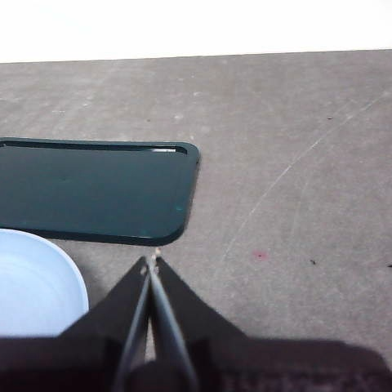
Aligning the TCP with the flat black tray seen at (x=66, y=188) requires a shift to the left.
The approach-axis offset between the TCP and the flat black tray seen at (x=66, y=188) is 24 centimetres.
